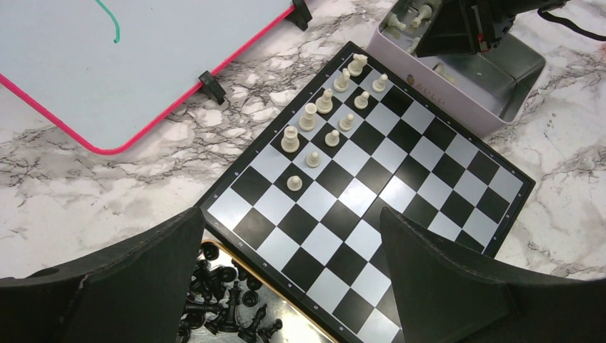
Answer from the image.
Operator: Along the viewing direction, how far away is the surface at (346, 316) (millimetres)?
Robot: approximately 303 millimetres
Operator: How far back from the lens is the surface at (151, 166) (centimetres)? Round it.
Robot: approximately 33 centimetres
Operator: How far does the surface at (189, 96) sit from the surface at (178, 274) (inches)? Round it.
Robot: approximately 10 inches
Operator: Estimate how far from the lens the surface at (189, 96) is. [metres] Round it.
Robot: approximately 0.34 metres
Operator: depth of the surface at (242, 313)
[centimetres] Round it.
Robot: approximately 31 centimetres
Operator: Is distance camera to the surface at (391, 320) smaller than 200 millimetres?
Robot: no
